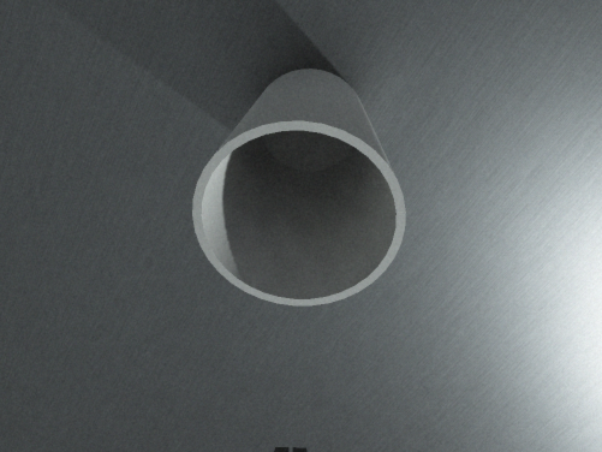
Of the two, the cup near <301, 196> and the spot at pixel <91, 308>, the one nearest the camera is the cup near <301, 196>.
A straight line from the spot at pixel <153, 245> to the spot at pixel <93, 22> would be 10.9 cm long.
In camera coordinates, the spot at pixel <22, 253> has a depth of 32.0 cm.
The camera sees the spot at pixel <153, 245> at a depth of 31.4 cm.
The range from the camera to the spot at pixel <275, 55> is 26.2 cm.
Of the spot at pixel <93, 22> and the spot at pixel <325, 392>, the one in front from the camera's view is the spot at pixel <93, 22>.
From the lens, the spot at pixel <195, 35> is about 25.9 cm away.
